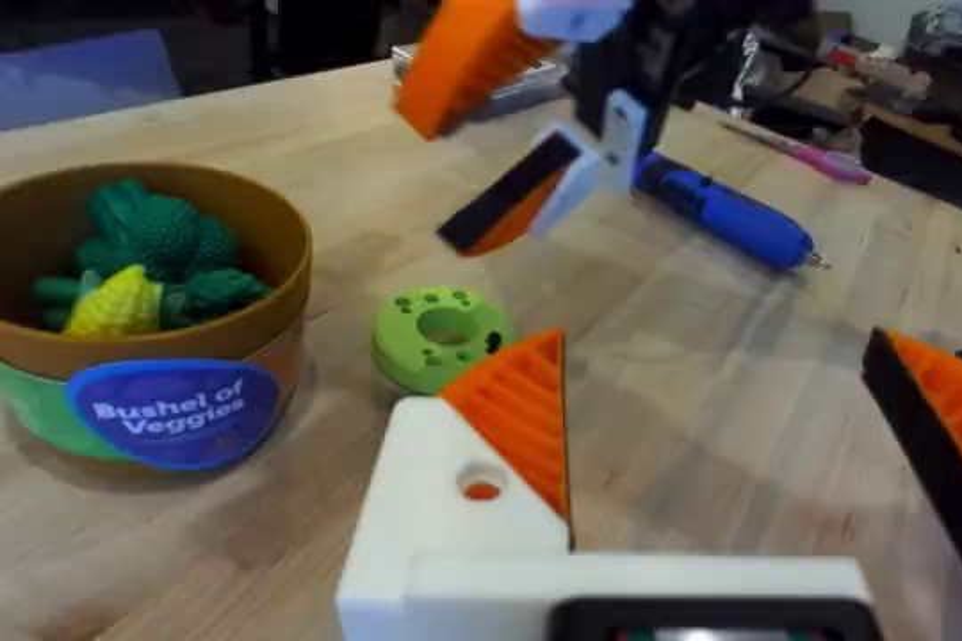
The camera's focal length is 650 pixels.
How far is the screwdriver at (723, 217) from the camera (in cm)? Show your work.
True span ≈ 4.4 cm
Edges: (715, 235), (737, 192)
Span in pixels = √((737 − 715)² + (235 − 192)²) = 48 px
Distance from the camera = focal length × true span / span in pixels = 650 × 4.4 / 48 = 59.6 cm
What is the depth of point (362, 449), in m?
0.340
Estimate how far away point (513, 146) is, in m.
0.683
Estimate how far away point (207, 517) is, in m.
0.292
